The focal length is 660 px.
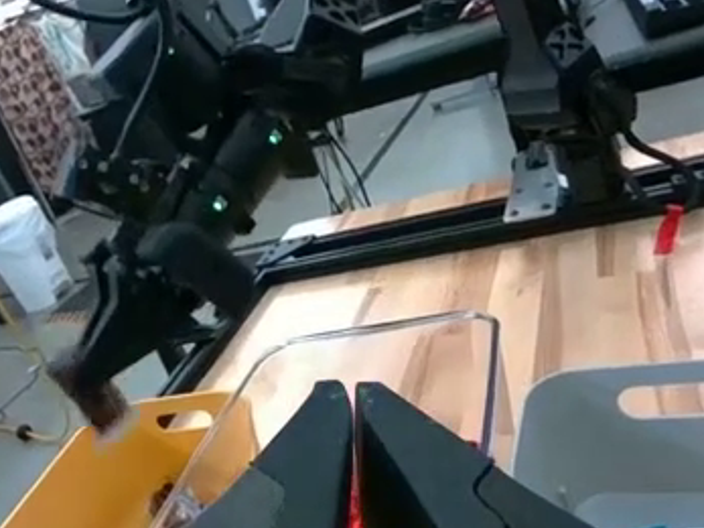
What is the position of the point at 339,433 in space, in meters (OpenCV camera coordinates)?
(-0.002, 0.022, 0.084)

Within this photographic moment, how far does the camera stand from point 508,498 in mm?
68

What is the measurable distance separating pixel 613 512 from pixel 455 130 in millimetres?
3943

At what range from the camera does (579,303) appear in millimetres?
539

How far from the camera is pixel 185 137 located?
39.9 centimetres

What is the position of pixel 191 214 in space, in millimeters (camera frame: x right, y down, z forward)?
(-96, -29, 385)

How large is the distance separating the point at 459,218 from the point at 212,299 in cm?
44.2

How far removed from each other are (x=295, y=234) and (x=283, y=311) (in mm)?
222

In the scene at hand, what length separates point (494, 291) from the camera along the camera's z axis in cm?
60.0

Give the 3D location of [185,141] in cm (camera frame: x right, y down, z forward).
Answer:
(-10.3, -7.5, 40.1)

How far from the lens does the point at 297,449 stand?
7.8 centimetres

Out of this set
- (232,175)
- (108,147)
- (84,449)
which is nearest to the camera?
(108,147)

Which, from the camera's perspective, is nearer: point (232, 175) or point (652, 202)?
point (232, 175)

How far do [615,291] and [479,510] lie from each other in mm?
510

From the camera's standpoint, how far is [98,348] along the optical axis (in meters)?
0.361

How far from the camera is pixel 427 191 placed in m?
3.398

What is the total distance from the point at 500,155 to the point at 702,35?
2.660 m

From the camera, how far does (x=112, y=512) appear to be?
0.449 metres

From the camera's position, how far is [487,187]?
79.9 cm

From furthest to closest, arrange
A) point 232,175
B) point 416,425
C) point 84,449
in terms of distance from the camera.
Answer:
point 84,449 → point 232,175 → point 416,425

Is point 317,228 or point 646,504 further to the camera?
point 317,228

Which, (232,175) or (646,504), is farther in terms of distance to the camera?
(232,175)

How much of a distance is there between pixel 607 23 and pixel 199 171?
0.833 metres
